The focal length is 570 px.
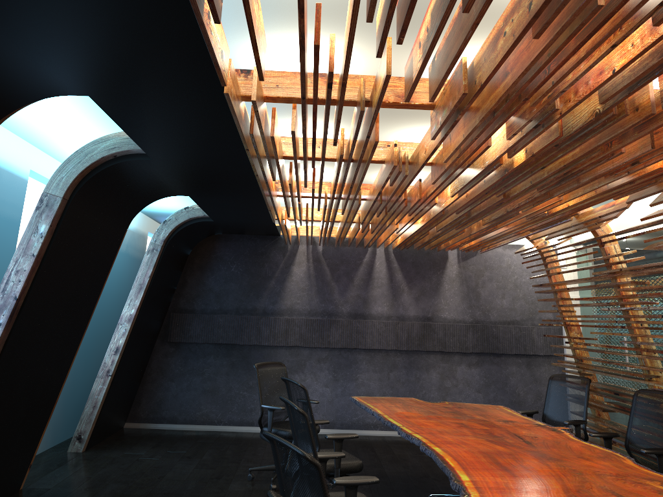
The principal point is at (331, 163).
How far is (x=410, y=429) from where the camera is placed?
512 cm

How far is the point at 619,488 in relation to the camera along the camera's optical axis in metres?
3.47

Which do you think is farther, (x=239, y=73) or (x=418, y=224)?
(x=418, y=224)

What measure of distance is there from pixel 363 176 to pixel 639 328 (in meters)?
3.43

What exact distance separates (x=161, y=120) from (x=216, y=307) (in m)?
6.05

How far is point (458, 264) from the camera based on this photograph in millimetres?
9639

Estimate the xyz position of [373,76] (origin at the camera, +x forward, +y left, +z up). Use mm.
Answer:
(3618, -266, 553)

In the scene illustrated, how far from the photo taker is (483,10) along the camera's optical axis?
2152 mm

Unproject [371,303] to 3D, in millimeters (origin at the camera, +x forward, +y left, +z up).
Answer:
(9415, -660, -2319)

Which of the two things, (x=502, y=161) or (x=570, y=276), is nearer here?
(x=502, y=161)

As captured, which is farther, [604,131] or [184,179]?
[184,179]

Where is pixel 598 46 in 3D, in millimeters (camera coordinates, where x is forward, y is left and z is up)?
(2399, -1128, 495)

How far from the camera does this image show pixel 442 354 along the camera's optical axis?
9243 millimetres

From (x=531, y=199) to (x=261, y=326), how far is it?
5.42 meters

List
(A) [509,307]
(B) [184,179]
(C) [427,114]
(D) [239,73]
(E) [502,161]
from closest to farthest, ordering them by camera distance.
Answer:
(D) [239,73] → (E) [502,161] → (C) [427,114] → (B) [184,179] → (A) [509,307]

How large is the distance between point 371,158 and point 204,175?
194cm

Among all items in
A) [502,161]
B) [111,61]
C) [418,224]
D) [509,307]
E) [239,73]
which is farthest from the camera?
[509,307]

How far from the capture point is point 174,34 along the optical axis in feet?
8.85

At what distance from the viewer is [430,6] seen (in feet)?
8.06

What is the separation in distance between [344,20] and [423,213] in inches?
129

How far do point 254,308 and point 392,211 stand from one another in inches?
157

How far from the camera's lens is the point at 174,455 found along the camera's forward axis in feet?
23.7

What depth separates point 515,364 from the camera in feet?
30.4
